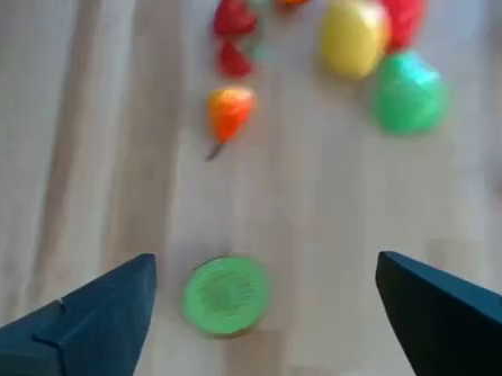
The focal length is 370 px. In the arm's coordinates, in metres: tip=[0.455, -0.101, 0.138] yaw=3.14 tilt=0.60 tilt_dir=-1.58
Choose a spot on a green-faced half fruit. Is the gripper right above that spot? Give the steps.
Green-faced half fruit: pixel (226, 295)
Where the gripper would land: (255, 277)
Gap right in the image ≈ -0.017 m
Gap up in the image ≈ -0.010 m
Image right, in the arm's axes = (cos(yaw), sin(yaw)) = (cos(3.14), sin(3.14)) = (-1.000, 0.002)
Image up, in the arm's axes = (-sin(yaw), cos(yaw)) = (-0.002, -1.000)
Move = gap right × image right + gap up × image up = -0.017 × (-1.000, 0.002) + (-0.010) × (-0.002, -1.000) = (0.017, 0.010) m
Goal = tip + move = (0.455, -0.101) + (0.017, 0.010) = (0.472, -0.091) m
Length of the move = √(0.017² + 0.010²) = 0.01972 m
Lined up (within 0.02 m)? 0.01972 < 0.02, so yes
